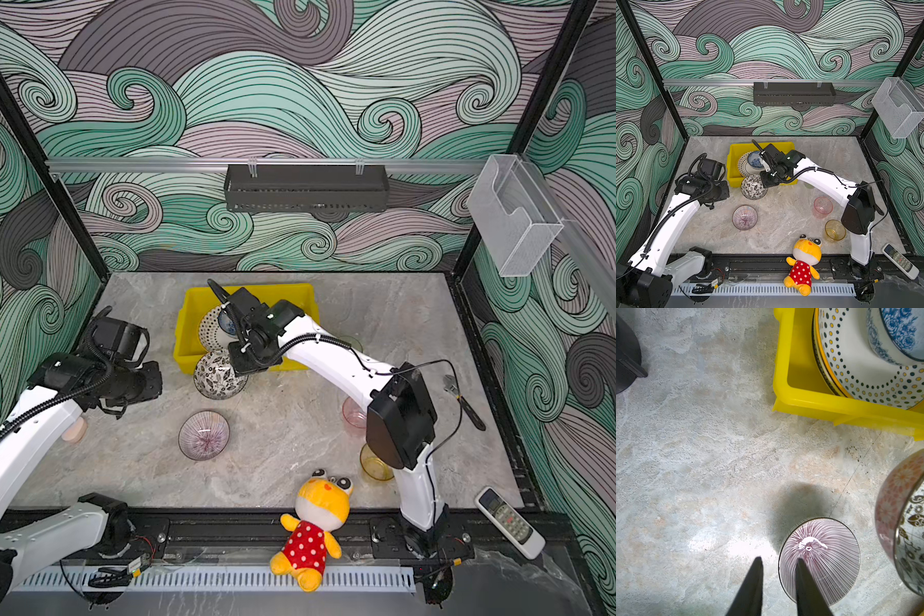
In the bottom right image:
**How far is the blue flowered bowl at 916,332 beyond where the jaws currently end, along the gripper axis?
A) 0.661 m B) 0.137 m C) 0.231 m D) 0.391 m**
C) 0.231 m

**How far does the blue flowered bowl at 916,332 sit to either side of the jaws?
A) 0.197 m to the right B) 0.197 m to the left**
A) 0.197 m to the right

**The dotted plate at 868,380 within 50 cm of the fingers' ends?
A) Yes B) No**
A) Yes

